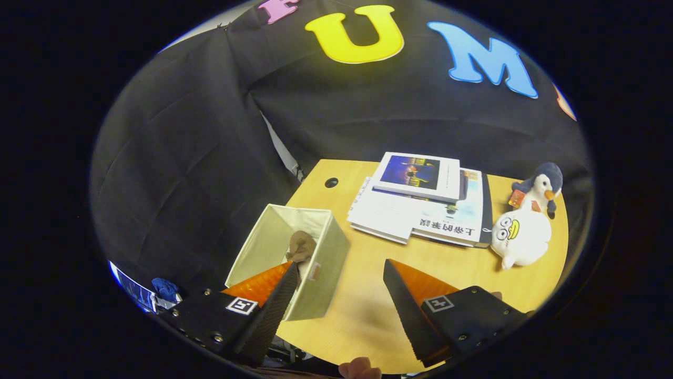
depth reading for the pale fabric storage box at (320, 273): 12.3 inches
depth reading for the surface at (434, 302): 2.6 inches
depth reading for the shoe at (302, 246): 16.9 inches
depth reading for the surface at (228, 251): 31.8 inches
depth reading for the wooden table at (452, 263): 12.9 inches
